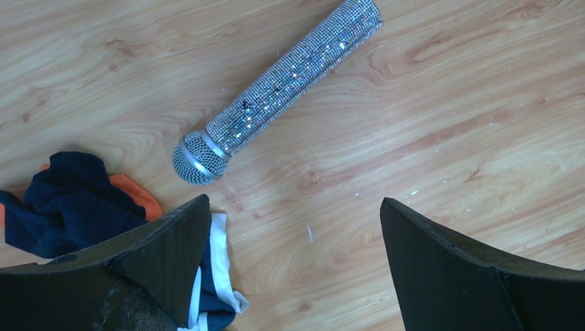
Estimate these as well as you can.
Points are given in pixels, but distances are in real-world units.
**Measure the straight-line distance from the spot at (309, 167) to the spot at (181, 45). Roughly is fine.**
17 centimeters

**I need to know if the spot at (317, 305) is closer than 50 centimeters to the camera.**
Yes

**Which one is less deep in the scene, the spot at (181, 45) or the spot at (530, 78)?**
The spot at (181, 45)

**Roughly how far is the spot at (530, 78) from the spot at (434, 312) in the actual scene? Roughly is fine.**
35 centimeters

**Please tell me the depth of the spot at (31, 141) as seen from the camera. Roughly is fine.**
29 centimeters

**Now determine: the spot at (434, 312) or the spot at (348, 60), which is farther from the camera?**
The spot at (348, 60)

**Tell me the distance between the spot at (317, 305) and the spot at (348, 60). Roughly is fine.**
30 centimeters

